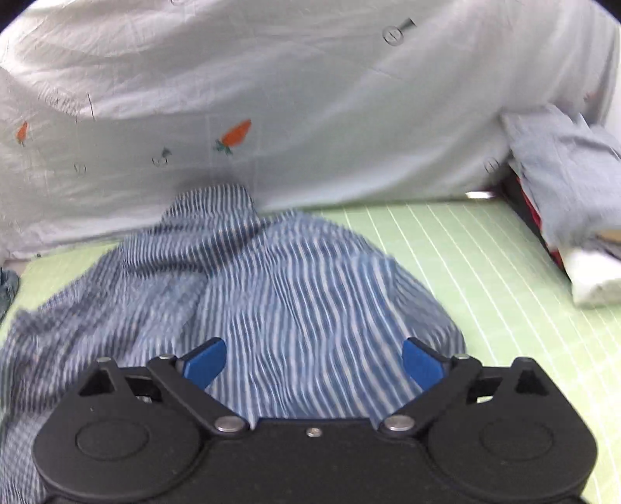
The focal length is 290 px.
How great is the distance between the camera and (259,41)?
0.275 metres

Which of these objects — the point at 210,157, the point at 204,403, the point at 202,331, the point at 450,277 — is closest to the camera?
the point at 204,403

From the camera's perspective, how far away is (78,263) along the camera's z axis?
0.424m

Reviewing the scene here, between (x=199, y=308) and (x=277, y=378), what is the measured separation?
134 mm

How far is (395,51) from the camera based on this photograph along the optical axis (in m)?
0.293

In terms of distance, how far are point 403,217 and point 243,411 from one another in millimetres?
369

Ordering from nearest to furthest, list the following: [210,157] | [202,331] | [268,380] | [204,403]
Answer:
[204,403]
[268,380]
[202,331]
[210,157]

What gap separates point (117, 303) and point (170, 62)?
0.341 meters

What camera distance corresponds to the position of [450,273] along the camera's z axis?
1.168 feet

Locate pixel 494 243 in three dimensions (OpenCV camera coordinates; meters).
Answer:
(0.278, -0.044, 0.397)

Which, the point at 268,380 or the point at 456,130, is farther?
the point at 456,130

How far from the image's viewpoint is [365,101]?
351 millimetres

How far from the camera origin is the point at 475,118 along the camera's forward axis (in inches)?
14.43

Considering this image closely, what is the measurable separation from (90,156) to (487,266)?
66.7 cm

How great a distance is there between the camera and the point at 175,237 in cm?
37.6

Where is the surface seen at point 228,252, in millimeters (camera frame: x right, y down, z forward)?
(-120, -26, 376)

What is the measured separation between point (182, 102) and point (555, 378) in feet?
1.928

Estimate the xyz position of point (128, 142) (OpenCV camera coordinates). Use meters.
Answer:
(-0.304, -0.207, 0.360)

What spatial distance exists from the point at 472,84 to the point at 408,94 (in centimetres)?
11.0

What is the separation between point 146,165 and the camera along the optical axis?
1.313 feet

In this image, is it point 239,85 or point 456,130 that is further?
point 456,130

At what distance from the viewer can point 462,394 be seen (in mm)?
68
